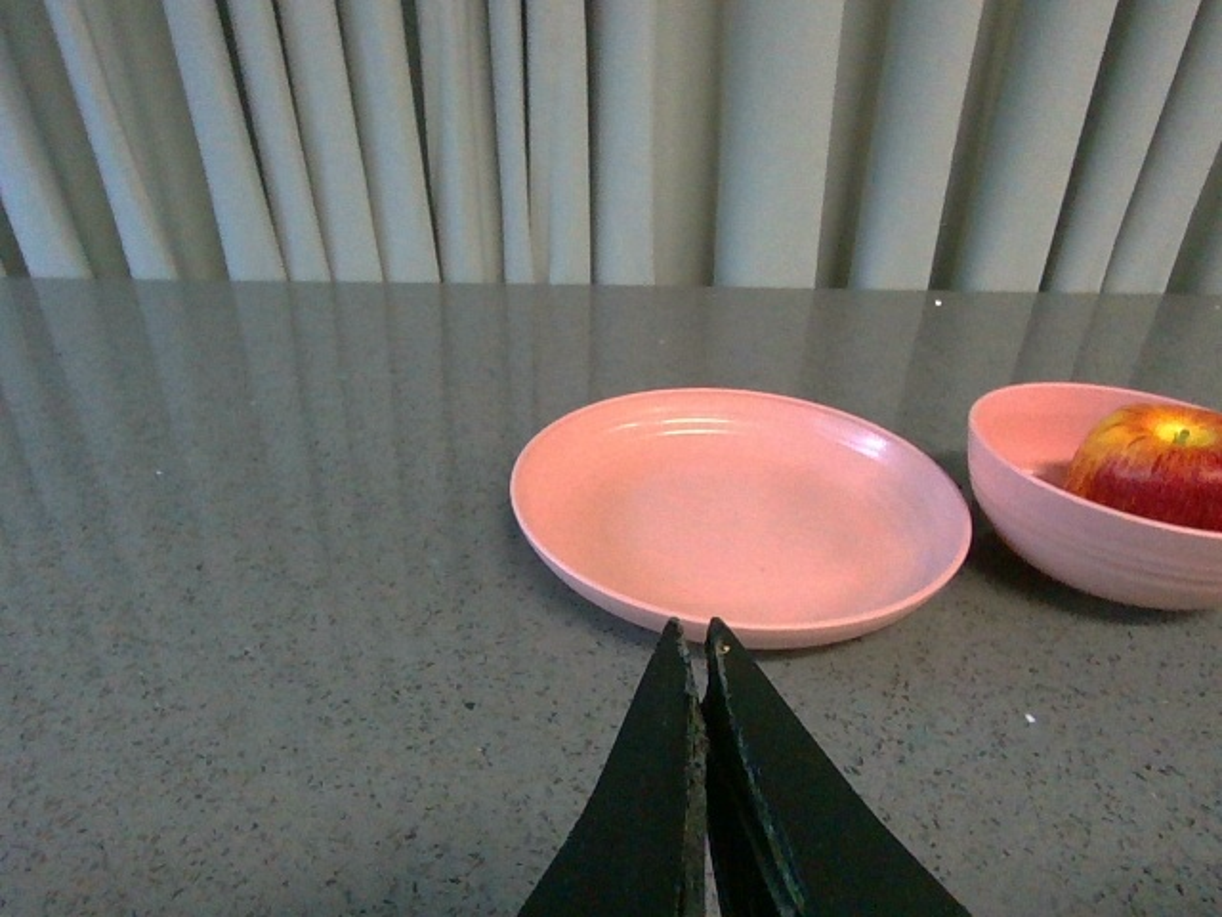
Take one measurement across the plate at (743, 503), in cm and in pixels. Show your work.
True size ≈ 18.5 cm
Edge pixels: (511, 486), (968, 549)
Size in pixels = sqrt((968 - 511)^2 + (549 - 486)^2) = 461 px
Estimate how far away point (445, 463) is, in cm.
40.3
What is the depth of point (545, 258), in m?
0.712
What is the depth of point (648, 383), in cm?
50.9
